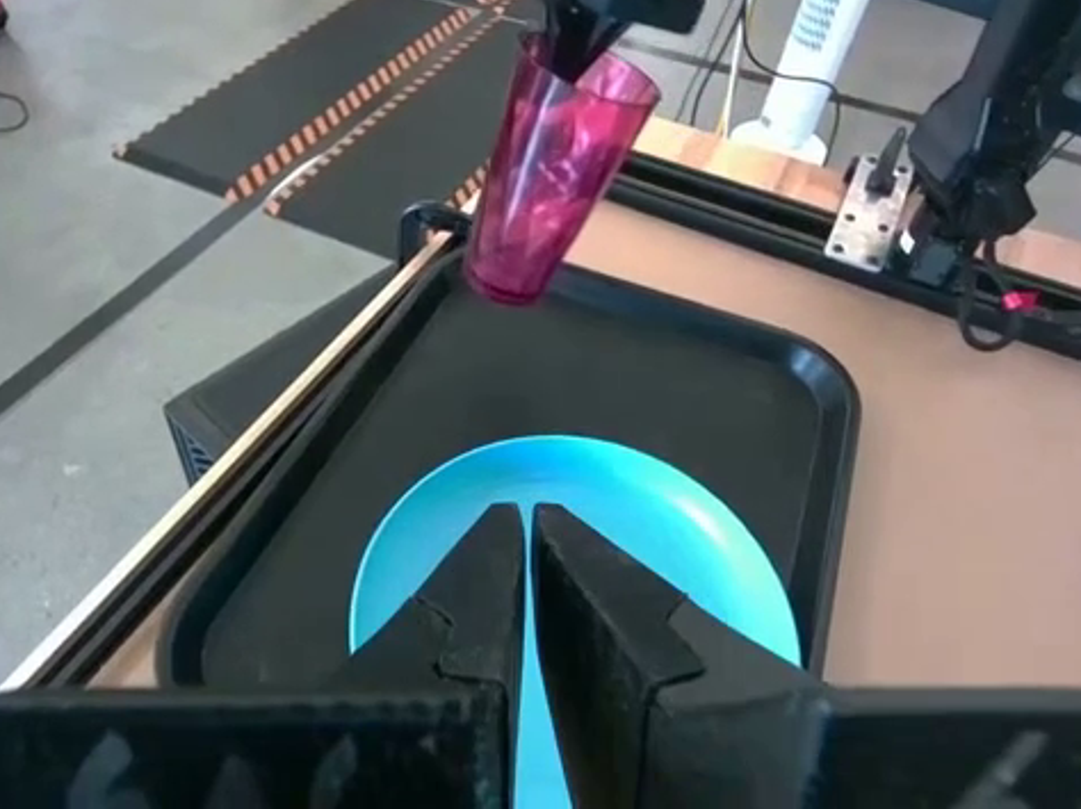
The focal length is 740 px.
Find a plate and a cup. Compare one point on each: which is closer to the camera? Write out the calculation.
Plate: at (632, 497), depth ~ 49.4 cm
Cup: at (573, 124), depth ~ 42.2 cm
Comparison: 42.2 < 49.4
Closer: cup
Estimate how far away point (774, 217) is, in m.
0.717
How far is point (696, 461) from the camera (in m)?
0.538
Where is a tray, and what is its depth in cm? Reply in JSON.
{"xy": [623, 365], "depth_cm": 59.7}
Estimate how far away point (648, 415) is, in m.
0.564
